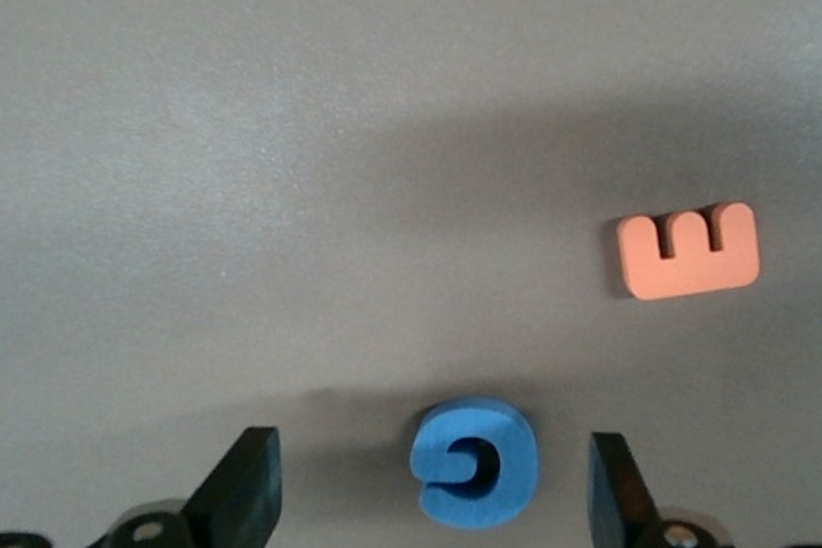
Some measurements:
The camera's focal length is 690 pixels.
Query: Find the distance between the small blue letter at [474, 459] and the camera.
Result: I'd say 17.2 cm.
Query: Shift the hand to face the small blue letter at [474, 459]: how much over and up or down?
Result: I'd say 1.0 cm to the right and 0.1 cm up.
